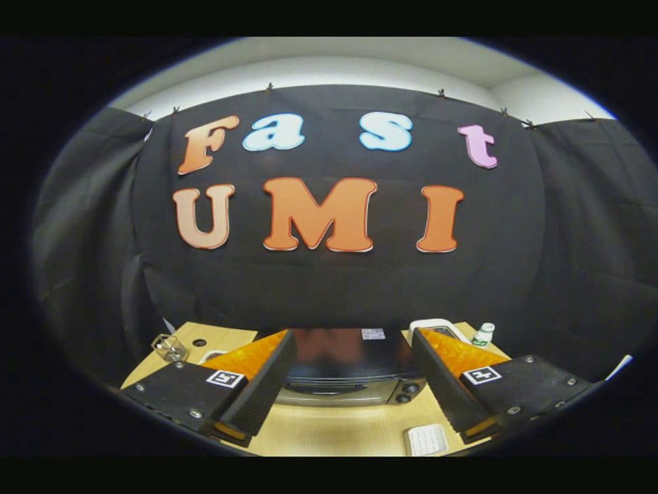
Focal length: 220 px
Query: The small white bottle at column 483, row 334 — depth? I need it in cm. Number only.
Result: 44
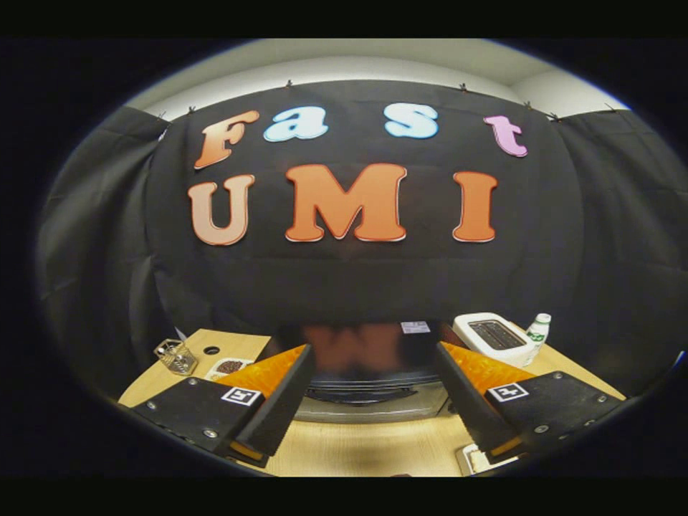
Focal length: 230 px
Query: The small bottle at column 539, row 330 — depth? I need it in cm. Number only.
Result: 36
